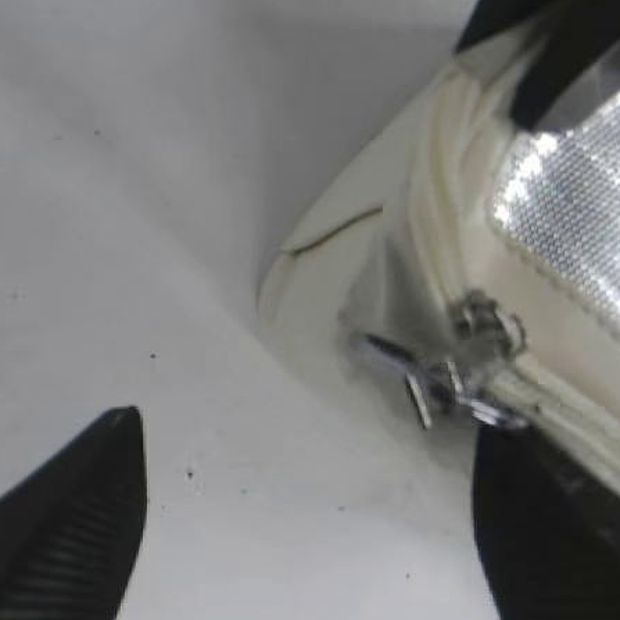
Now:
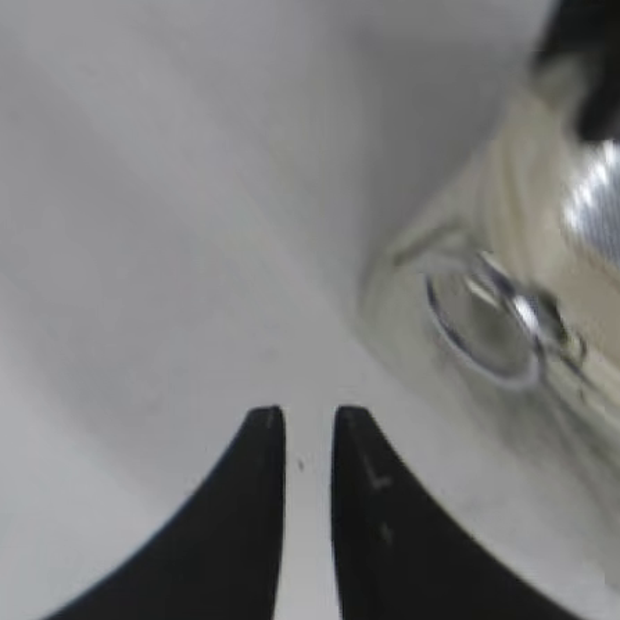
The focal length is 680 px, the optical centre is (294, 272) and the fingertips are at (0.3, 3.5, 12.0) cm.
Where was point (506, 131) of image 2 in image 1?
[435, 114]
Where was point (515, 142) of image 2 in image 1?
[444, 126]
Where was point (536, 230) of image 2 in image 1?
[467, 227]
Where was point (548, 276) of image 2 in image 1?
[481, 279]
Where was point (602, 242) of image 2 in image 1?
[535, 235]
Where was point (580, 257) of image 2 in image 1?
[512, 253]
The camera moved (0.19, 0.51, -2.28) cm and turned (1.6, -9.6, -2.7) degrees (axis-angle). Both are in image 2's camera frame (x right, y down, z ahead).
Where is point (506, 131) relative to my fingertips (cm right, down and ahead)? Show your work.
Match in image 1: (435, 114)
Lens distortion: small
Without the rotation = (435, 114) rotated by (-1.6, 9.6, 2.7) degrees = (565, 136)
Shift in x = 565 - 506 = 59 px
Pixels from centre = 565 - 294 = 271 px
Depth = (focal length * move right - pixels from centre * move ahead) / shift = (680 * 0.19 - 271 * (-2.28)) / 59 = (129.2 - (-617.88)) / 59 = 747.08 / 59 = 12.7 cm
Right of the camera = (x - centre x) * depth / focal length = (506 - 294) * 12.7 / 680 = 4.0 cm
Down from the camera = (y - centre y) * depth / focal length = (131 - 272) * 12.7 / 680 = -2.6 cm
From the fingertips = (right, down, depth) - fingertips = (4.0, -2.6, 12.7) - (0.3, 3.5, 12.0) = (3.7, -6.1, 0.7) cm
Between the fingers? no
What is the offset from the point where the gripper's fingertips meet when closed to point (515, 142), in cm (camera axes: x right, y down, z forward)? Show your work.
Match in image 1: (444, 126)
Lens distortion: small
Without the rotation = (444, 126) rotated by (-1.6, 9.6, 2.7) degrees = (575, 149)
Shift in x = 575 - 515 = 60 px
Pixels from centre = 575 - 294 = 281 px
Depth = (focal length * move right - pixels from centre * move ahead) / shift = (680 * 0.19 - 281 * (-2.28)) / 60 = (129.2 - (-640.68)) / 60 = 769.88 / 60 = 12.8 cm
Right of the camera = (x - centre x) * depth / focal length = (515 - 294) * 12.8 / 680 = 4.2 cm
Down from the camera = (y - centre y) * depth / focal length = (142 - 272) * 12.8 / 680 = -2.4 cm
From the fingertips = (right, down, depth) - fingertips = (4.2, -2.4, 12.8) - (0.3, 3.5, 12.0) = (3.9, -5.9, 0.8) cm
Between the fingers? no
